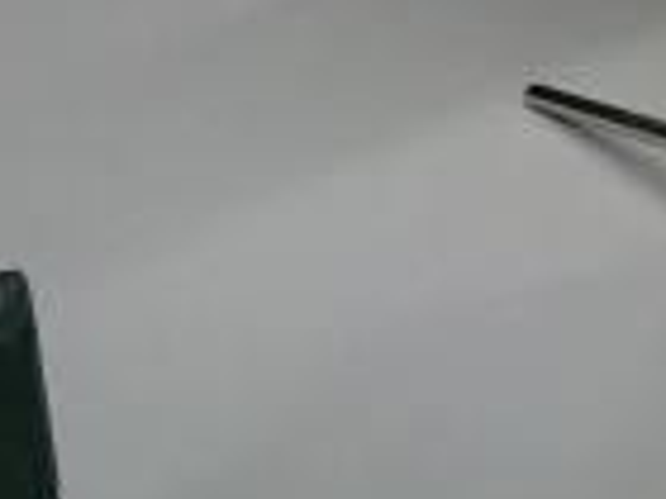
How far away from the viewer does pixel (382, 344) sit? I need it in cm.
Roughly 19.8 cm.
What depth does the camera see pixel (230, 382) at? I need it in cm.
Roughly 19.1 cm.
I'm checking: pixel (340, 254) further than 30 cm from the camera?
Nope.
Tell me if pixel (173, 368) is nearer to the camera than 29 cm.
Yep.
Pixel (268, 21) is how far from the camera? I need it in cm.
Roughly 30.4 cm.
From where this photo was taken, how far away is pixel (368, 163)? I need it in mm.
Roughly 248 mm.
